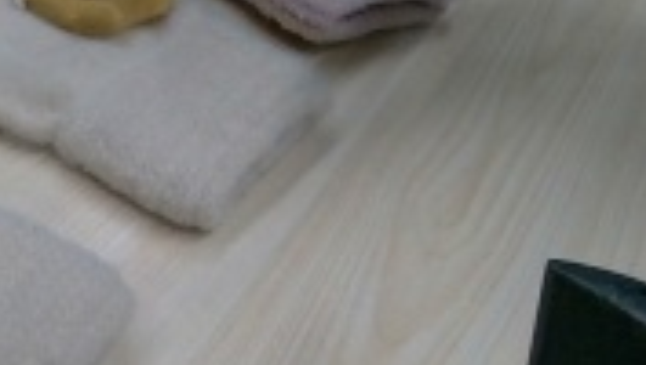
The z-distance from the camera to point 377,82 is 28.7 centimetres.
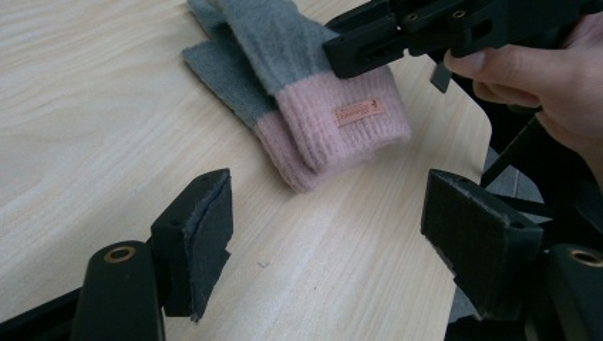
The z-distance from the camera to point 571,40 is 15.7 centimetres.
